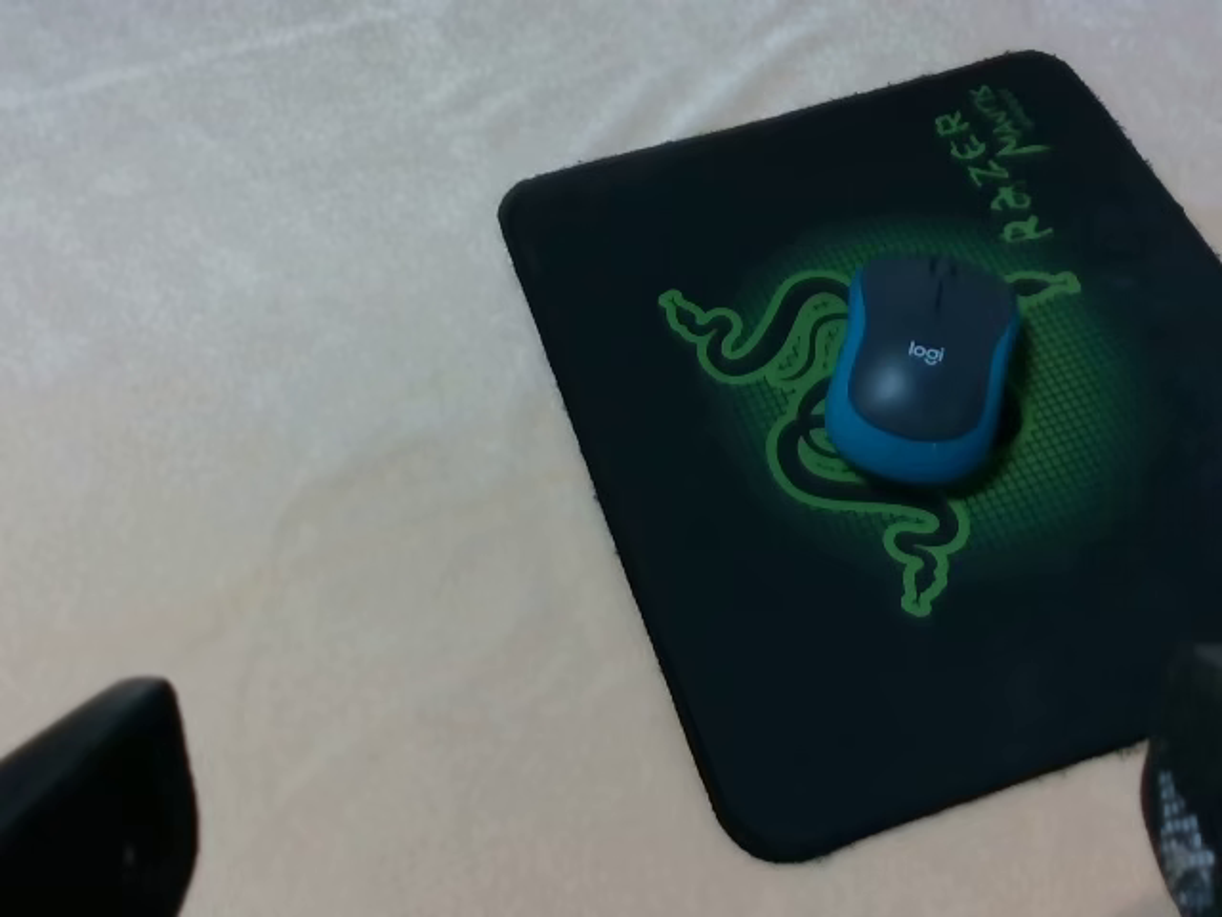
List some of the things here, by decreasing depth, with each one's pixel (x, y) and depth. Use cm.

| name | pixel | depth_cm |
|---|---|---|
| blue computer mouse | [917, 384] | 36.7 |
| black mouse pad | [842, 658] | 35.7 |

